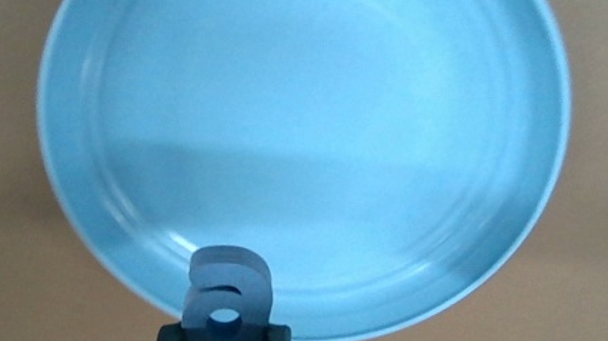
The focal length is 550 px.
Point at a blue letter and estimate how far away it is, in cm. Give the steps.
Position in the image: (226, 300)
Edge pixels: (186, 295), (269, 308)
Span in pixels = √((269 − 186)² + (308 − 295)²) = 84 px
Physical span ≈ 2.3 cm
Depth = focal length × physical span / span in pixels = 550 × 2.3 / 84 = 15.1 cm
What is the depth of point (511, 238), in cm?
22.1
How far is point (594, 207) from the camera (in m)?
0.239
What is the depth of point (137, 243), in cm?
24.8
